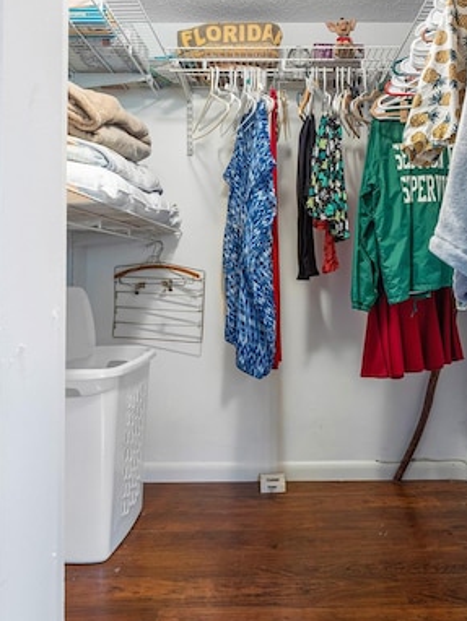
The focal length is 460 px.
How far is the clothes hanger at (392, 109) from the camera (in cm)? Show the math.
Edge pixels: (371, 105), (410, 109)
Physical size ≈ 14.2 cm
Apparent size = sqrt((410 - 371)^2 + (109 - 105)^2) = 39 px
Depth = focal length * physical size / apparent size = 460 * 14.2 / 39 = 167.5 cm
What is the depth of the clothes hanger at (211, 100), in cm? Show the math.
Edge pixels: (219, 69), (193, 141)
Physical size ≈ 32.3 cm
Apparent size = sqrt((219 - 193)^2 + (141 - 69)^2) = 77 px
Depth = focal length * physical size / apparent size = 460 * 32.3 / 77 = 193.0 cm
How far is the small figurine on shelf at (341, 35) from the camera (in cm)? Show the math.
Edge pixels: (340, 18), (340, 58)
Physical size ≈ 15.6 cm
Apparent size = 58 - 18 = 40 px
Depth = focal length * physical size / apparent size = 460 * 15.6 / 40 = 179.4 cm
